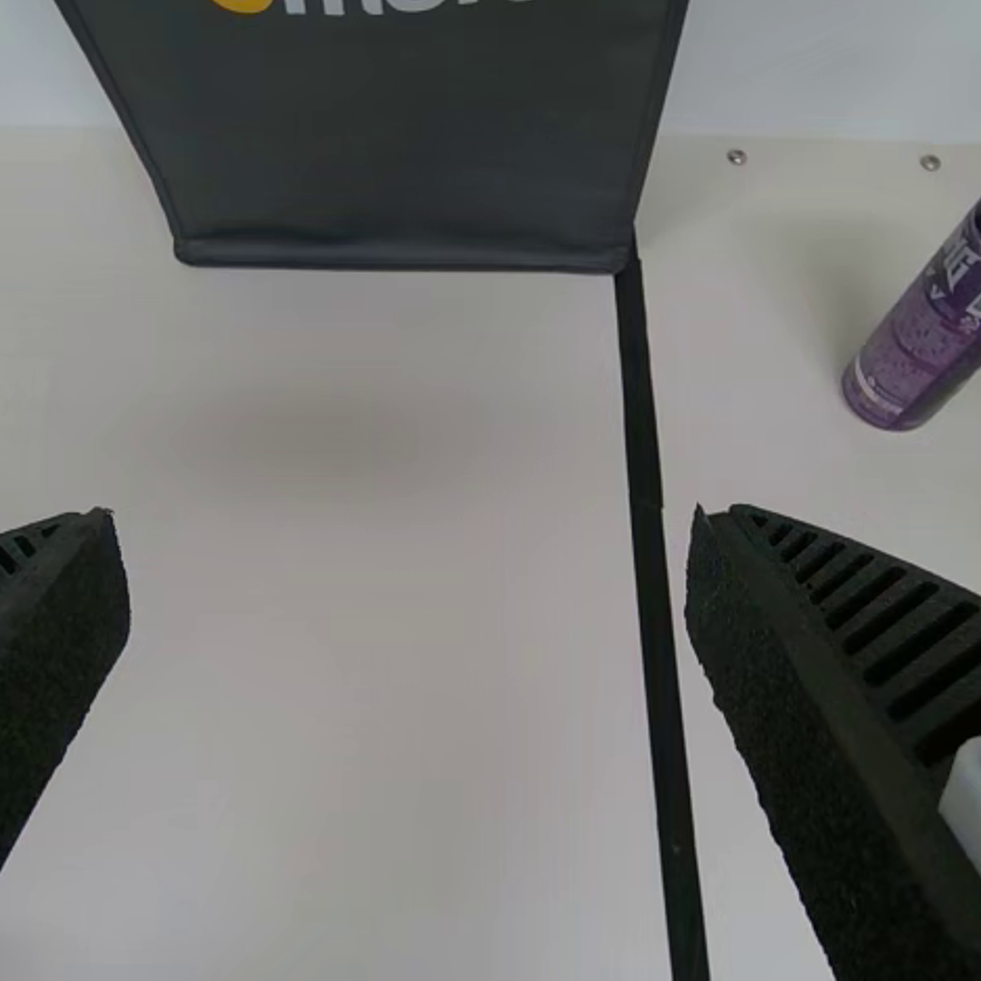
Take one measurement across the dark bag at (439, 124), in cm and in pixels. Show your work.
Real span ≈ 29.0 cm
Opposite edges: (126, 124), (655, 124)
Span in the image = 655 - 126 = 529 px
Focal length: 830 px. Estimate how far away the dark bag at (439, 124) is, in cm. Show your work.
Depth = focal length * real span / span in the image = 830 * 29.0 / 529 = 45.5 cm
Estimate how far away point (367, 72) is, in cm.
41.6
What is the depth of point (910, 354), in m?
0.44
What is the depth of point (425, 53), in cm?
40.6
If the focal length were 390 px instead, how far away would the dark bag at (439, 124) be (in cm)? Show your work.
Depth = focal length * real span / span in the image = 390 * 29.0 / 529 = 21.4 cm
